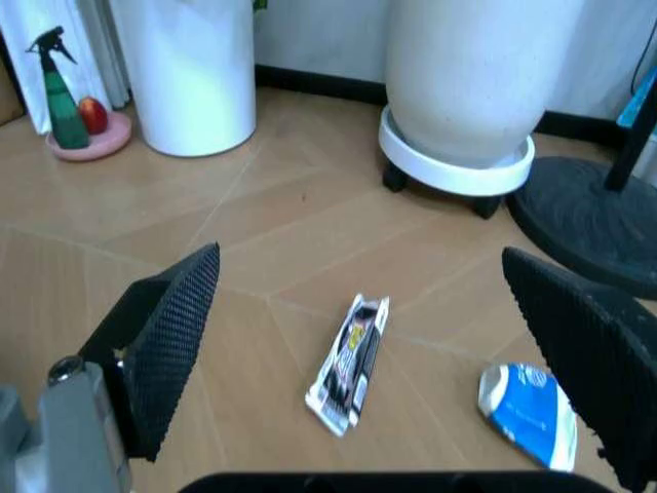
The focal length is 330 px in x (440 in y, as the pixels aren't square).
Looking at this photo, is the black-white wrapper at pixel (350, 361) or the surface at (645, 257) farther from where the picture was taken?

surface at (645, 257)

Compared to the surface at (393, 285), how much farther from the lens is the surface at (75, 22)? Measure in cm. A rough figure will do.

24

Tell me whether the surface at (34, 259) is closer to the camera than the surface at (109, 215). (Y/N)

Y.

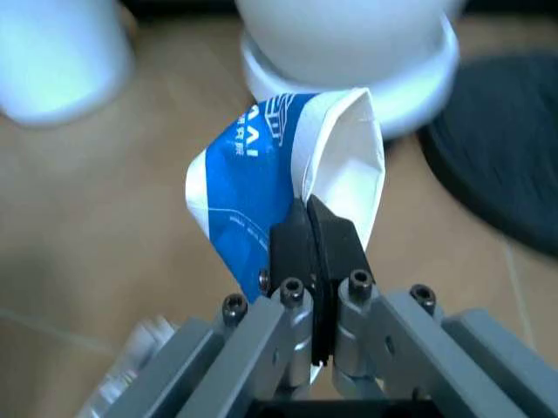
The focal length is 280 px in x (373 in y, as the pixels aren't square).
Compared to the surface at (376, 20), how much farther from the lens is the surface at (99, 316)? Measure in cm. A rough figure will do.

5

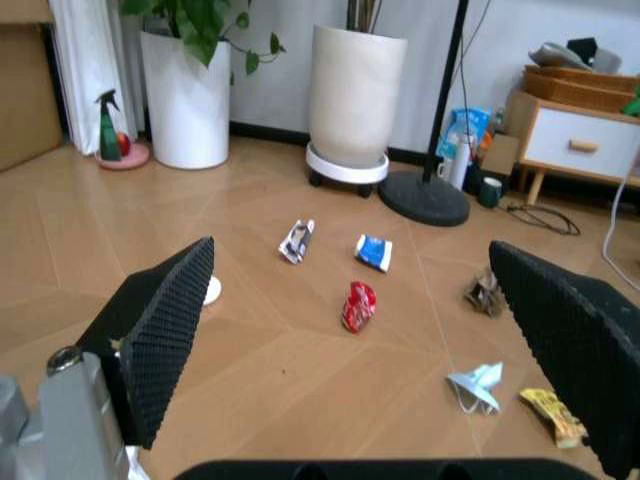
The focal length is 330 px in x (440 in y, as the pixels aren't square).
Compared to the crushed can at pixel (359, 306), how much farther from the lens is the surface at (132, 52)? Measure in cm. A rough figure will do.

68

